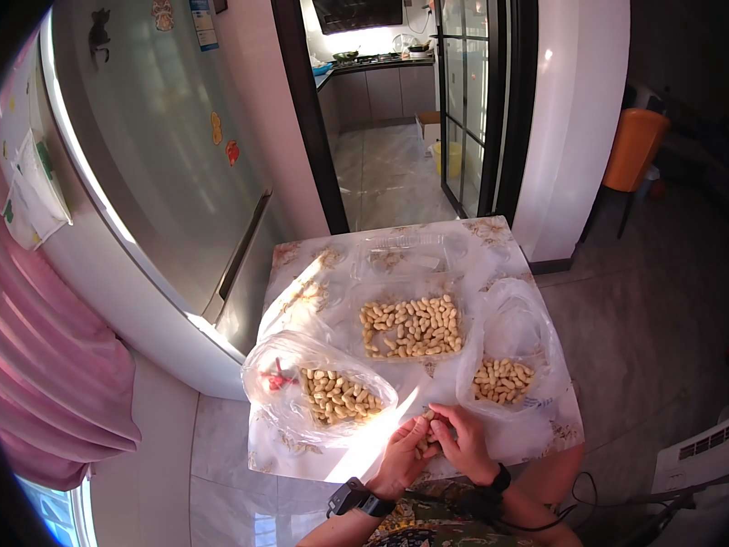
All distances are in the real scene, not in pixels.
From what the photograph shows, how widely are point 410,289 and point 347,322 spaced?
0.501 ft

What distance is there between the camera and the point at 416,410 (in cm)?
44.0

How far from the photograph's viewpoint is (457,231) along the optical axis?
2.245 ft

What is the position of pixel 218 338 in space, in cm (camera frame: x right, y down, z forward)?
(-32.4, 14.2, 54.4)

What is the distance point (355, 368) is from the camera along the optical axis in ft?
1.41

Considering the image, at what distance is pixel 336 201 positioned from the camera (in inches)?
40.98

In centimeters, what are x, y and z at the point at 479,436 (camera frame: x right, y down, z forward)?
(16.0, 23.7, 32.7)

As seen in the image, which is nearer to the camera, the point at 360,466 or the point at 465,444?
the point at 465,444

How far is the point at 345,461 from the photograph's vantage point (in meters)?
0.40

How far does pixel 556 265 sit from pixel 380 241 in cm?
100.5

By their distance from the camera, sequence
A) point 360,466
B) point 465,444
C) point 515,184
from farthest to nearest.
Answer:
point 515,184, point 360,466, point 465,444

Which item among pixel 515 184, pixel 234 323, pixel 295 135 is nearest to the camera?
pixel 234 323

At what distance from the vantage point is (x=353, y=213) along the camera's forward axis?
173.3cm

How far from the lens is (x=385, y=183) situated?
1.91 meters

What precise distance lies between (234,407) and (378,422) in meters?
0.93

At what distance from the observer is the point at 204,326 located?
1.689ft

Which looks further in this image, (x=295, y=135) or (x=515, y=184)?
(x=515, y=184)

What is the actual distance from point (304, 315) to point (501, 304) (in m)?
0.38

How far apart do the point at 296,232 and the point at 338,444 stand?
32.27 inches

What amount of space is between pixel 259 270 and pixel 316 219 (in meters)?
0.41

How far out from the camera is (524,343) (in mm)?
463

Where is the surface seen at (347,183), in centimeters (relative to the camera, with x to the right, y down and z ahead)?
(-13.1, -65.7, 196.8)
